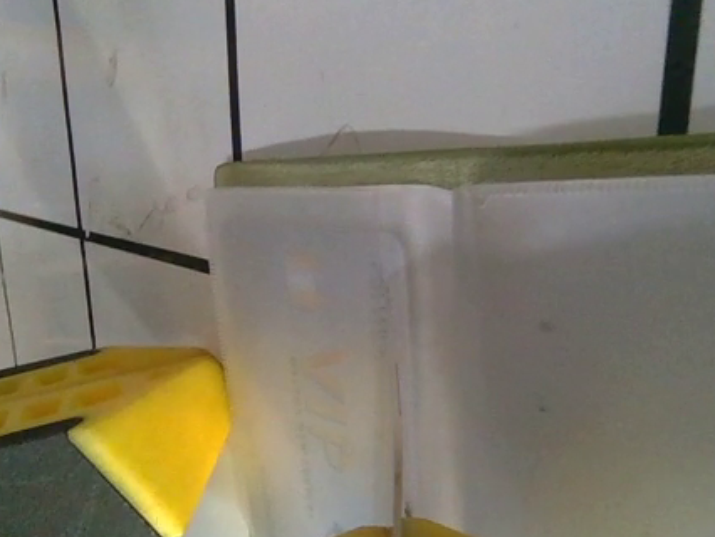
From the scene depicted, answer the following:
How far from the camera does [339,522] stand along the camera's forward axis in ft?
0.44

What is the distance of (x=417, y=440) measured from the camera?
0.10 metres

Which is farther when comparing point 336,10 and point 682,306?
point 336,10

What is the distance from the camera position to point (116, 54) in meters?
0.19

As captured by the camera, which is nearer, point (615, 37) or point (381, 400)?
point (615, 37)

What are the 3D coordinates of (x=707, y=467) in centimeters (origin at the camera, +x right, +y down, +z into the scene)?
(4.1, 2.3, 7.5)

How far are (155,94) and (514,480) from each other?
139 millimetres

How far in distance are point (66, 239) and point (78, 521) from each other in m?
0.14

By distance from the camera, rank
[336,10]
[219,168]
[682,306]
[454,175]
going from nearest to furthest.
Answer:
[682,306] → [454,175] → [336,10] → [219,168]

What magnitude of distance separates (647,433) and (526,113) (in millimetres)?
49

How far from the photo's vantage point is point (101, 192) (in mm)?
214

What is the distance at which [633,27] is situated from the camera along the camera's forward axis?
8.6cm

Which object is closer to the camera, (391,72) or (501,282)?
(501,282)

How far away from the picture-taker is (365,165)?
4.60 inches

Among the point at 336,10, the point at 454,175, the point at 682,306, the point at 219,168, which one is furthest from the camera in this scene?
the point at 219,168

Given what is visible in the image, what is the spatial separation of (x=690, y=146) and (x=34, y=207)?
0.812 feet

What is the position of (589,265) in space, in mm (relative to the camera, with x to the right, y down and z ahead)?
(29, 0, 83)

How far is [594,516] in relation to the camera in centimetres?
8.7

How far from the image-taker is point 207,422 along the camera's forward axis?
152mm

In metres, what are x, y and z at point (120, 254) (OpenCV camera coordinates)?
(-0.075, -0.004, 0.212)

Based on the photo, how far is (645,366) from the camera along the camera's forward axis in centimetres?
7.9

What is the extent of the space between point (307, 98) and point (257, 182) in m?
0.02
